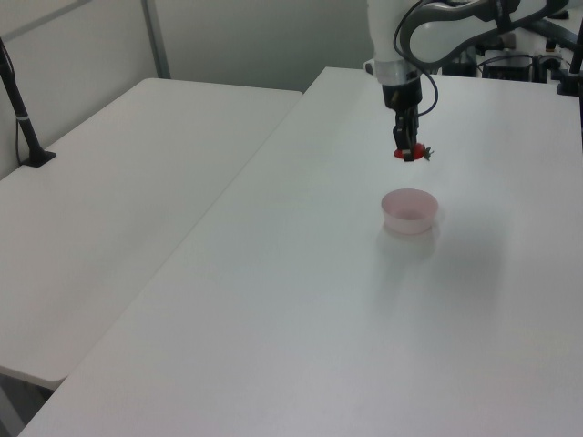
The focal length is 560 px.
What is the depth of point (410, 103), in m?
1.079
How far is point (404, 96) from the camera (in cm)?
106.9
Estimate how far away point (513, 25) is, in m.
0.862
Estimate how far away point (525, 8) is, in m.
0.843
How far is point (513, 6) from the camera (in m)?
0.845
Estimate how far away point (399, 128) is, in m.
1.088
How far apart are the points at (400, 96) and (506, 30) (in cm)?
24.6
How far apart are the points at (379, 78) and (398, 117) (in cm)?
8.6
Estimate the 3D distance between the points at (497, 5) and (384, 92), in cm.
28.6
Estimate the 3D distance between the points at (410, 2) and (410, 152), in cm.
29.8
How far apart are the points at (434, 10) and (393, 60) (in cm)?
15.0
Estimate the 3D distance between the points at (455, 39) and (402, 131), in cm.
23.2
